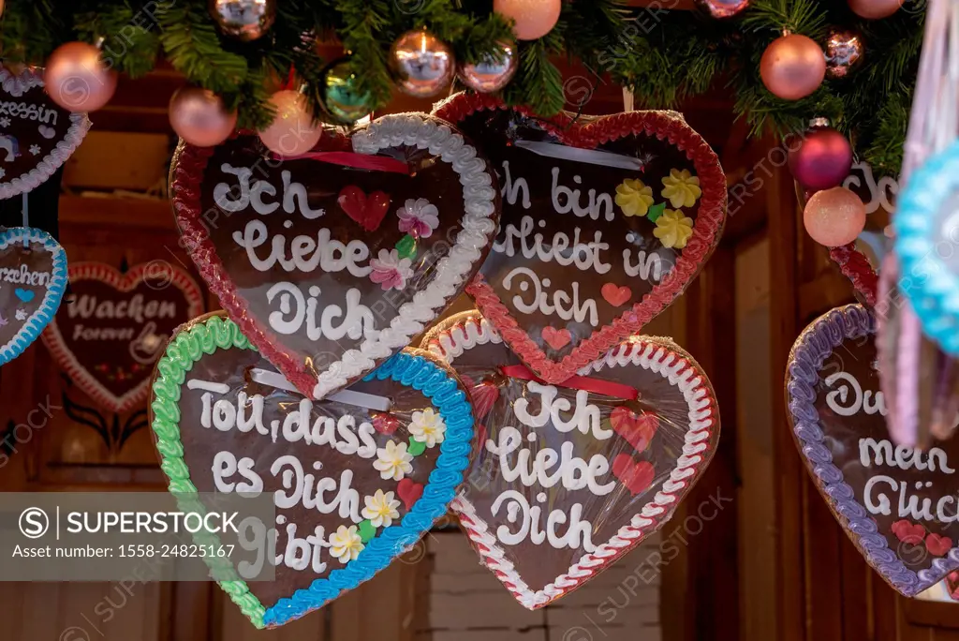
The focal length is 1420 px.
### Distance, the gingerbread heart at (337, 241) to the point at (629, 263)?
0.239 m.

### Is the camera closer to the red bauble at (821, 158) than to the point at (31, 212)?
Yep.

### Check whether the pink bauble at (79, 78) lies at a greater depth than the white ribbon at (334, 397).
Nope.

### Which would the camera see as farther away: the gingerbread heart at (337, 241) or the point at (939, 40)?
The gingerbread heart at (337, 241).

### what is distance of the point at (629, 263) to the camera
1.153 m.

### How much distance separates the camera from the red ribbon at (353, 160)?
1.087 m.

